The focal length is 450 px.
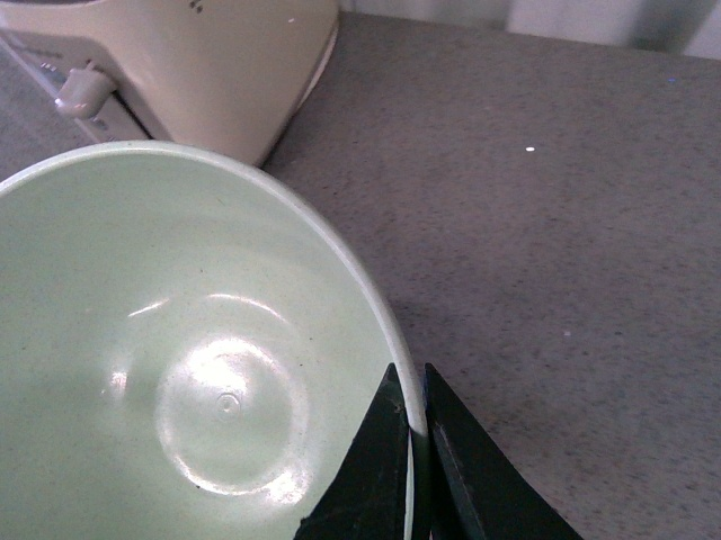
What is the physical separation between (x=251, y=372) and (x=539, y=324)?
19.3cm

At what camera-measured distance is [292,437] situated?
0.451ft

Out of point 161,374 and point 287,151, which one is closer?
point 161,374

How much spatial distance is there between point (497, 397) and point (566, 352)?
49mm

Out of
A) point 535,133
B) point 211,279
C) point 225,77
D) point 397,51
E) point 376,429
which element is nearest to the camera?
point 376,429

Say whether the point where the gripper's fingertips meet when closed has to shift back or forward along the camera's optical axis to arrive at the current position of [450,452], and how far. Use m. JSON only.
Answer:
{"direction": "back", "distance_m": 0.029}

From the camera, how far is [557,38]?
0.37m

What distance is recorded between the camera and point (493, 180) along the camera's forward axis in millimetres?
322

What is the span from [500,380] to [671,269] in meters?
0.13

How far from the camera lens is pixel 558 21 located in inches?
14.37

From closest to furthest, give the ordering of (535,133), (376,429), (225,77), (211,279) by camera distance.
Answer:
1. (376,429)
2. (211,279)
3. (225,77)
4. (535,133)

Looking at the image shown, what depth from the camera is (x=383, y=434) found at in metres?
0.08

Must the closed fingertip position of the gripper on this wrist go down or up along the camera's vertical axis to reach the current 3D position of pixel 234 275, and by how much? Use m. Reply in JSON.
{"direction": "up", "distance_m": 0.023}

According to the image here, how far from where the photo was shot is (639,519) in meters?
0.22

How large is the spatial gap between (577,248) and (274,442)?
0.776 feet

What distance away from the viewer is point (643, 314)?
0.27 meters

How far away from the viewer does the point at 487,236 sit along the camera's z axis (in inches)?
11.93

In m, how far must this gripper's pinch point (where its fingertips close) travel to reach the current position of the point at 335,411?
0.04

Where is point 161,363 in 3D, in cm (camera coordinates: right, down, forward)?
(-6.6, 2.9, 14.8)

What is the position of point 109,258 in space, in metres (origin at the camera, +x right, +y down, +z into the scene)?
(-0.076, -0.005, 0.134)

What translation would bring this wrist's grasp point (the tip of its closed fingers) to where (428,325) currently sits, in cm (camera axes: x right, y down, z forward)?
(3.5, 0.9, 18.2)

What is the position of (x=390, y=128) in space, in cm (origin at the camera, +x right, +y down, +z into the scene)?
(2.3, -11.7, 35.6)

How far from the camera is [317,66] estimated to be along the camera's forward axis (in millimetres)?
383

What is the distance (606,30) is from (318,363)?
0.39m

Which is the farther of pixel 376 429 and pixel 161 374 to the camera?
pixel 161 374

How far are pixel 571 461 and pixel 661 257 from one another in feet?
0.46
